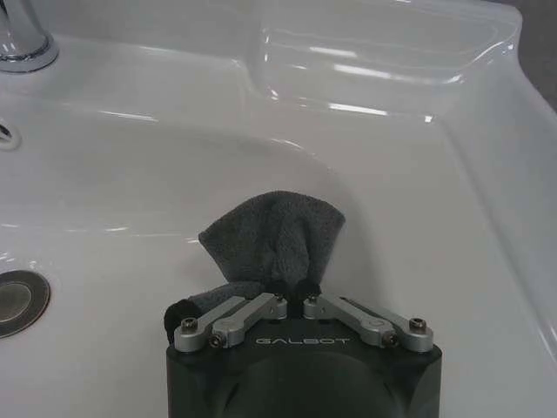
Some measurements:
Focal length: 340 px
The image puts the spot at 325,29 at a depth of 280 mm.
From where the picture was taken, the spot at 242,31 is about 284 mm away.
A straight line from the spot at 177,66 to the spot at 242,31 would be 62 mm long.
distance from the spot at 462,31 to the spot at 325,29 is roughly 116 mm
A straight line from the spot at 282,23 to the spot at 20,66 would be 205 mm long.
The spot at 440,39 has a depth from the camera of 287 mm.
